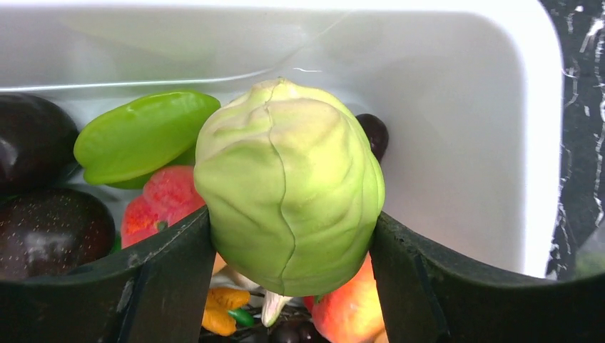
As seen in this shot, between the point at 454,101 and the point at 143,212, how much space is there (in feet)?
0.612

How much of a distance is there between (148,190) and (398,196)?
171mm

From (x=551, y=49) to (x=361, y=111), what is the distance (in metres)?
0.127

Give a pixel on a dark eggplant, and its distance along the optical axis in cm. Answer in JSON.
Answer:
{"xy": [43, 229], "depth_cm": 17.0}

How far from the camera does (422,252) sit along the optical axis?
0.088 metres

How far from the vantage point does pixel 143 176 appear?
192 millimetres

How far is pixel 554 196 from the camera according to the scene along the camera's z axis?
13.0 centimetres

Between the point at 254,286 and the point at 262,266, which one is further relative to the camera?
the point at 254,286

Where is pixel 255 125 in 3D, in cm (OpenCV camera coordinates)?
(-1.5, -1.8, 11.1)

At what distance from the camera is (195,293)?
0.114 metres

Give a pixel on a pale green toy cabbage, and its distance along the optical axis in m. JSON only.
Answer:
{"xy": [289, 186], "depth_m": 0.101}

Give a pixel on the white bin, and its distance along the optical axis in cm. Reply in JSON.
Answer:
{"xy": [464, 143], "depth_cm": 15.6}

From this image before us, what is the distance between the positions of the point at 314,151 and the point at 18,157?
177 mm

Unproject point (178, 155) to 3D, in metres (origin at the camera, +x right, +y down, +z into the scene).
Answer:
(-0.075, -0.012, 0.194)

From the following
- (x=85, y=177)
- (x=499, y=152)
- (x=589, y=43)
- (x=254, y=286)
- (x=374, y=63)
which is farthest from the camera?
(x=589, y=43)

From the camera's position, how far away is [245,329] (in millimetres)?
232

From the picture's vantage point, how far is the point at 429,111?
177 mm

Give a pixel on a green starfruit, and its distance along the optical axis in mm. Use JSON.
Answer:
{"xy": [139, 136], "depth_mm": 189}

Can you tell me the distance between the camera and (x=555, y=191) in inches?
5.12

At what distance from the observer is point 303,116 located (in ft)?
0.368

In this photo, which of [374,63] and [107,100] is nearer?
[374,63]
